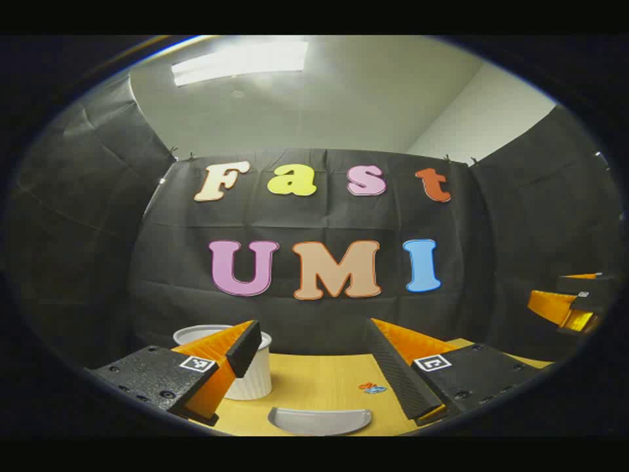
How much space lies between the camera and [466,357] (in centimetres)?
5.8

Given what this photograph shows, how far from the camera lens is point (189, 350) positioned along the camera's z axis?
0.081 meters

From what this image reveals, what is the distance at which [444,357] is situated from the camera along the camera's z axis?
2.52 inches

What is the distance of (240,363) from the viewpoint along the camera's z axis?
0.098 meters

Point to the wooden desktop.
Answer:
(321, 383)

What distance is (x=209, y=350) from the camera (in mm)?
89

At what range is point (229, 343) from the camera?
0.107 metres

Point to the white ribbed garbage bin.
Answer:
(252, 377)

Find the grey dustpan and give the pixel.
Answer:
(320,419)

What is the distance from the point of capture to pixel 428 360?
0.214 ft

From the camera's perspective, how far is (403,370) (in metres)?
0.071
